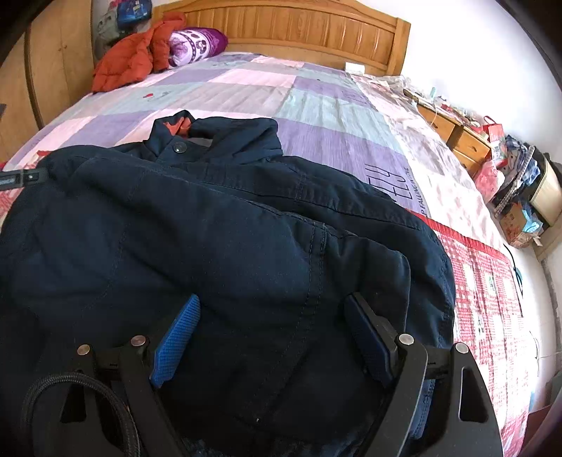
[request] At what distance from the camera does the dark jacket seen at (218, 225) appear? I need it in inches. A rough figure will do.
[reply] 4
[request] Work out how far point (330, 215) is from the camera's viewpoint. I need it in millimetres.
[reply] 151
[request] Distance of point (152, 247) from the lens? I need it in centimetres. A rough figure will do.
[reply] 11
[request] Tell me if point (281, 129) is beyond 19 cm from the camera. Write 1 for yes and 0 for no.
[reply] 1
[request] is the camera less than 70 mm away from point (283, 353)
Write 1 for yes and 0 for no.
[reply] 0
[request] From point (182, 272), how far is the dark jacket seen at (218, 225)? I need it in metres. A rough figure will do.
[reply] 0.03
